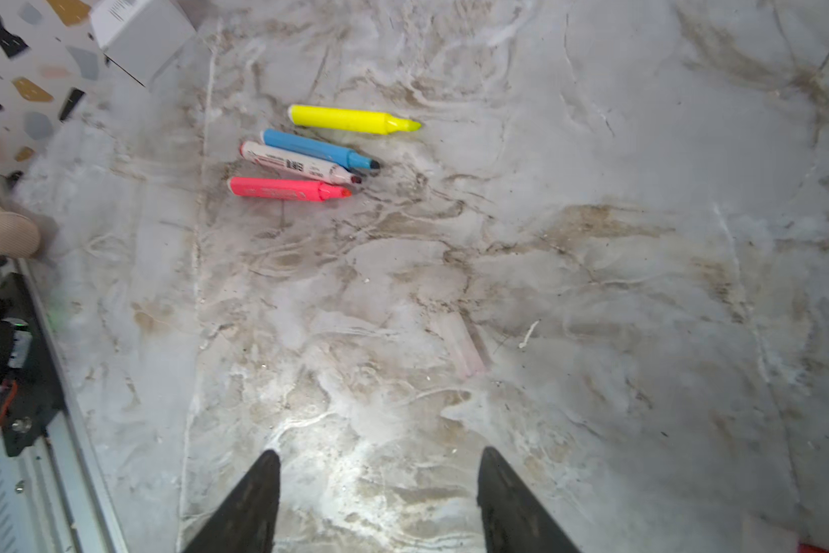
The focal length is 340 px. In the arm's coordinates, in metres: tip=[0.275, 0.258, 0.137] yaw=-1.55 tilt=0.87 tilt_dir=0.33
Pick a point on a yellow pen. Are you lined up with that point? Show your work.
Yellow pen: at (347, 119)
Going straight down, the gripper lands at: (449, 436)
Error right in the image ≈ -0.064 m
Error up in the image ≈ 0.219 m
Image right, in the arm's axes = (cos(yaw), sin(yaw)) = (cos(-1.55), sin(-1.55)) = (0.021, -1.000)
Image up, in the arm's axes = (-sin(yaw), cos(yaw)) = (1.000, 0.021)
Move = error right × image right + error up × image up = -0.064 × (0.021, -1.000) + 0.219 × (1.000, 0.021) = (0.218, 0.069) m
New position = tip + move = (0.275, 0.258) + (0.218, 0.069) = (0.493, 0.327) m
Length of the move = √(0.218² + 0.069²) = 0.229 m
Lined up (within 0.02 m)? 0.229 ≥ 0.02, so no
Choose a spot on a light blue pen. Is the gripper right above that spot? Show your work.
Light blue pen: at (311, 149)
Going straight down, the gripper lands at: (449, 436)
Error right in the image ≈ -0.096 m
Error up in the image ≈ 0.200 m
Image right, in the arm's axes = (cos(yaw), sin(yaw)) = (cos(-1.55), sin(-1.55)) = (0.021, -1.000)
Image up, in the arm's axes = (-sin(yaw), cos(yaw)) = (1.000, 0.021)
Move = error right × image right + error up × image up = -0.096 × (0.021, -1.000) + 0.200 × (1.000, 0.021) = (0.198, 0.100) m
New position = tip + move = (0.275, 0.258) + (0.198, 0.100) = (0.473, 0.358) m
Length of the move = √(0.198² + 0.100²) = 0.222 m
Lined up (within 0.02 m)? 0.222 ≥ 0.02, so no
